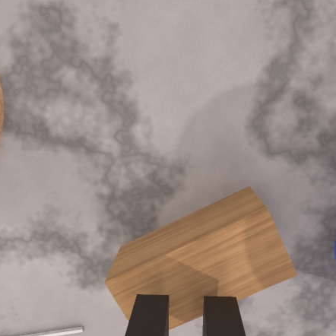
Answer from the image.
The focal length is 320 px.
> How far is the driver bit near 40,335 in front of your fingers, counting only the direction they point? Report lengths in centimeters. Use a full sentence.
Along where the gripper points, the separation between its tips and the driver bit near 40,335 is 4.1 centimeters.
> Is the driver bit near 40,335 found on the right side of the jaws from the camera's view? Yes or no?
no
